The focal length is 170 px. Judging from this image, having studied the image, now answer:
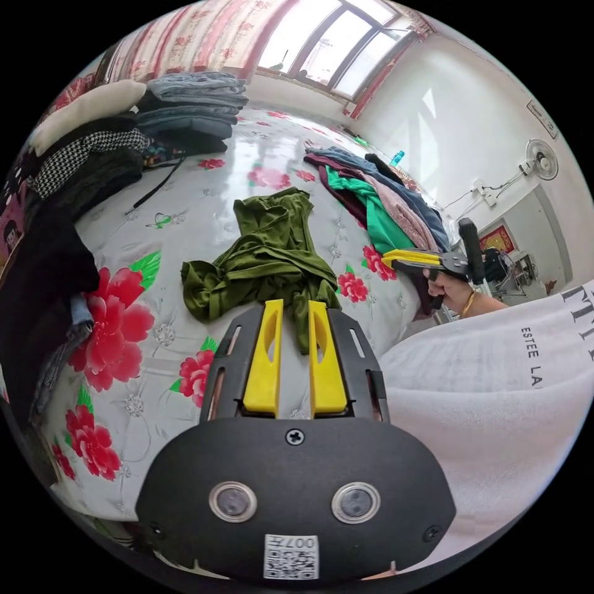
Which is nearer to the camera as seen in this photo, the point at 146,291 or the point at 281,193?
the point at 146,291

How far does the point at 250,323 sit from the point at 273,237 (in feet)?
0.822

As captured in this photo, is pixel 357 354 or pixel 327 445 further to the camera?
pixel 357 354

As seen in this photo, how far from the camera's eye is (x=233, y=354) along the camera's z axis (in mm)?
79

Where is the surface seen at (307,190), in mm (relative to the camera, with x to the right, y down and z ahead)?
(27, -348, 479)

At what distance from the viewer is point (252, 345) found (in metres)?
0.084

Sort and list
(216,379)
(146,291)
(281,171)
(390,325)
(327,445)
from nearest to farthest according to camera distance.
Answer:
(327,445) → (216,379) → (146,291) → (390,325) → (281,171)

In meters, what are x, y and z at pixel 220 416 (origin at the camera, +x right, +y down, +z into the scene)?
(-0.030, 0.044, 0.054)

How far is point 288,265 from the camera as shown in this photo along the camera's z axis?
10.05 inches

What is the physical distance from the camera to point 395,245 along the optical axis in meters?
0.446

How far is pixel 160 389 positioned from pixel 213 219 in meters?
0.318

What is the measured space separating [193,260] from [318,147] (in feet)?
3.055

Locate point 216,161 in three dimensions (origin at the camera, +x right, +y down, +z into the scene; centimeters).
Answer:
(-25.4, -43.4, 39.7)

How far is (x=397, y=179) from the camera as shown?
0.598 m

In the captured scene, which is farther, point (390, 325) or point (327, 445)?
point (390, 325)

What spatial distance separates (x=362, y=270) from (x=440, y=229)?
49.0 cm

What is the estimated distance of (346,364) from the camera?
0.252 feet

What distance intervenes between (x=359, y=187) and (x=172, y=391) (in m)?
0.691

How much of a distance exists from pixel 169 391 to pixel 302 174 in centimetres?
68.7

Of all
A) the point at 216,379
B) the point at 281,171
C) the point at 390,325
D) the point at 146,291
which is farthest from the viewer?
the point at 281,171

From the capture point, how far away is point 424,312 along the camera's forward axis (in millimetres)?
502

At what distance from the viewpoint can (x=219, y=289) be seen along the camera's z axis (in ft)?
0.781

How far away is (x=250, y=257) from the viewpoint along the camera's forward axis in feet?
0.862
